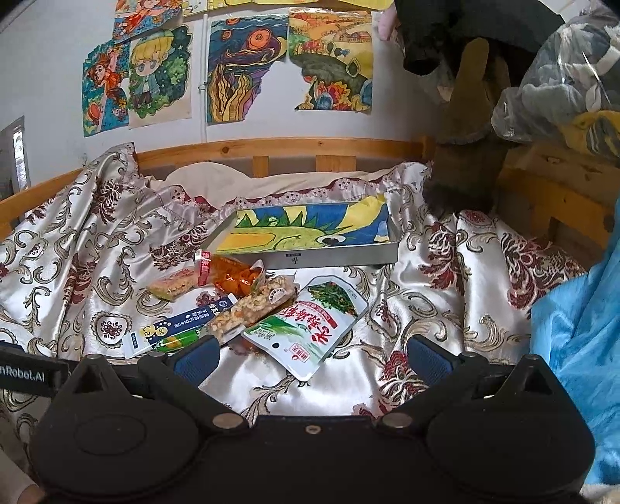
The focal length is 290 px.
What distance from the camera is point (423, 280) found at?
423mm

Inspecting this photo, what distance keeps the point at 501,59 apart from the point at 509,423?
0.584 meters

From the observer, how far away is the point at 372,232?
56.6 cm

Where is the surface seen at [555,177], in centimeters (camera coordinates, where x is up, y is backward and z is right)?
(15.2, -34.4, 40.6)

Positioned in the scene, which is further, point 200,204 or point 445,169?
point 200,204

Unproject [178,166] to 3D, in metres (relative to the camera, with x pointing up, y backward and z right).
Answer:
(0.322, -0.807, -0.430)

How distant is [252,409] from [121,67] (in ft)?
3.761

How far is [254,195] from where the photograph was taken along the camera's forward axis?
0.749 m

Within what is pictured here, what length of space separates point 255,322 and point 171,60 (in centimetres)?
92.6

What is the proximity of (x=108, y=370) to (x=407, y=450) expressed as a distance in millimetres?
82

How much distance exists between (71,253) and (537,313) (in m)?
0.738

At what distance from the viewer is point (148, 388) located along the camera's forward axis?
0.234ft

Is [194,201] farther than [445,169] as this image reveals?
Yes

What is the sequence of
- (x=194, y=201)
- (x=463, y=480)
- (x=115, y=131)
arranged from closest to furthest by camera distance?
(x=463, y=480) < (x=194, y=201) < (x=115, y=131)

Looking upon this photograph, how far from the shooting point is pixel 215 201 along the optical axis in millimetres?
751

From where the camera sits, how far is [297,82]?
759mm

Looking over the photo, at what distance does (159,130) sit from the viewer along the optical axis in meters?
0.803

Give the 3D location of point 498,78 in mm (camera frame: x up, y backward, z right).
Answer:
(341, -358, 332)

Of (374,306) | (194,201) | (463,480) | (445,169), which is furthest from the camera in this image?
(194,201)

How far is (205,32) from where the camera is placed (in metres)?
0.657

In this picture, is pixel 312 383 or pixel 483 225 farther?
pixel 483 225

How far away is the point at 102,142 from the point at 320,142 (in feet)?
2.701

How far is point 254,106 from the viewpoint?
2.597ft
